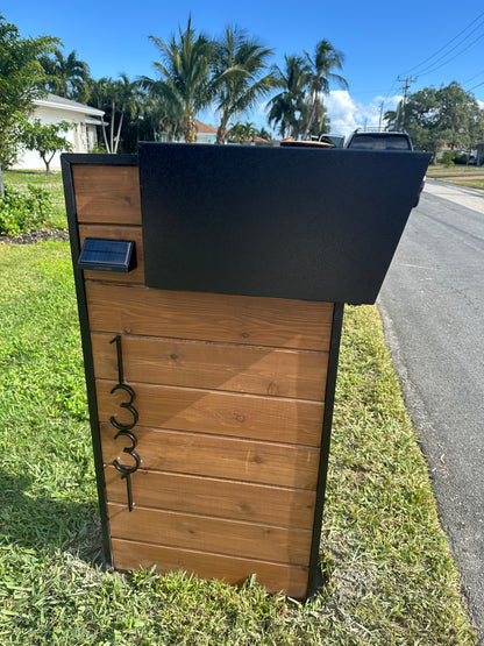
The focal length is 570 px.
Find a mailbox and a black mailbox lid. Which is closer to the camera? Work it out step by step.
Mailbox: at (223, 342), depth ≈ 129.9 cm
Black mailbox lid: at (273, 218), depth ≈ 109.3 cm
Compare the depths: 109.3 < 129.9
Answer: black mailbox lid
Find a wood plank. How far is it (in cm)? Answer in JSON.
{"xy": [210, 317], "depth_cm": 128.6}
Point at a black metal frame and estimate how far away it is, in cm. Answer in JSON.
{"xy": [93, 398], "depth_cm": 141.0}
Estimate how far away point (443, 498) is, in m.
1.910
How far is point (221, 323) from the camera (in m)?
1.285
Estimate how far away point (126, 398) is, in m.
1.394
